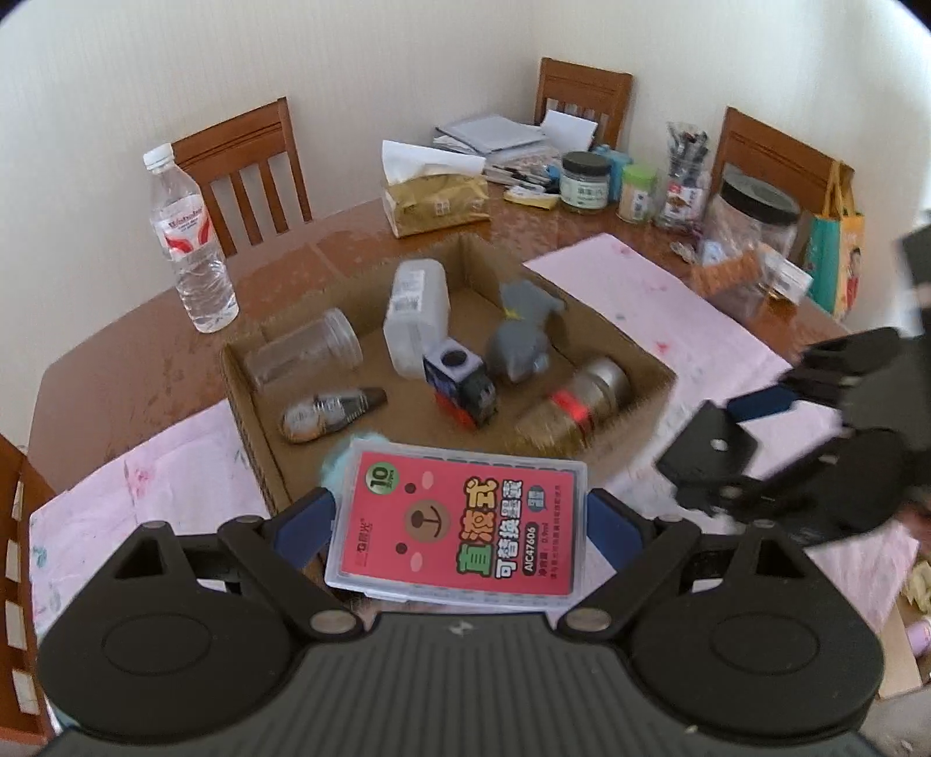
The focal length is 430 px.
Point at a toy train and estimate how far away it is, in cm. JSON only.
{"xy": [459, 384], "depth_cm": 27.8}
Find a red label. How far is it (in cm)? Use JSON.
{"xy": [459, 524], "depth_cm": 13.6}
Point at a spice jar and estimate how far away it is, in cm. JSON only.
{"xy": [575, 401], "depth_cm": 26.8}
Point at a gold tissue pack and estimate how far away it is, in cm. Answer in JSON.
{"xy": [437, 197], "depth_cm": 51.0}
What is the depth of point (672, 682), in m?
0.04
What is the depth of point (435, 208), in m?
0.52
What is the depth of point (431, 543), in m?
0.13
